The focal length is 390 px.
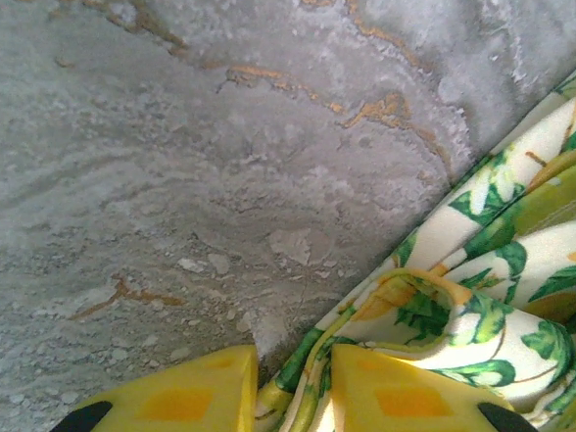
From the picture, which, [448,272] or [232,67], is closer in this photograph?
[232,67]

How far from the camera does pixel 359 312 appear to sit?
8.8 centimetres

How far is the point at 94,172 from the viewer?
6.5cm

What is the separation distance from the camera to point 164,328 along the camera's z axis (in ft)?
0.27

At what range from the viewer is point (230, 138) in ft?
0.23

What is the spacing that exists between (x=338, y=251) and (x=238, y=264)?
0.02 m

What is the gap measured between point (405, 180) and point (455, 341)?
34 millimetres

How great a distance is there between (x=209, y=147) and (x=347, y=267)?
0.138 feet

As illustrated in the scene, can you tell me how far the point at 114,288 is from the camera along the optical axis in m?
0.07

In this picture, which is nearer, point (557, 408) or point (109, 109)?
point (109, 109)

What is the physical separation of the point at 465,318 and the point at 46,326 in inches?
3.17

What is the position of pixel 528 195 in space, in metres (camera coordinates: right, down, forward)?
(0.056, -0.005, 0.088)

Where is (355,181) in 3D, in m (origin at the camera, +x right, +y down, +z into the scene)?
(0.014, -0.007, 0.081)

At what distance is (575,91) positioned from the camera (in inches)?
3.30

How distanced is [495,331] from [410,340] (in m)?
0.02

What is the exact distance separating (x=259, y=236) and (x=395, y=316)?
0.122 feet

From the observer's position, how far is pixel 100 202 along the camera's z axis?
0.221 feet

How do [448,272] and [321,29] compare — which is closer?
[321,29]

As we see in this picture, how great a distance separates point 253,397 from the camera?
86mm

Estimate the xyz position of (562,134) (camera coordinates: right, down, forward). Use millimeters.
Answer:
(61, -18, 85)

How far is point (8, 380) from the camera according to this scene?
0.07 m
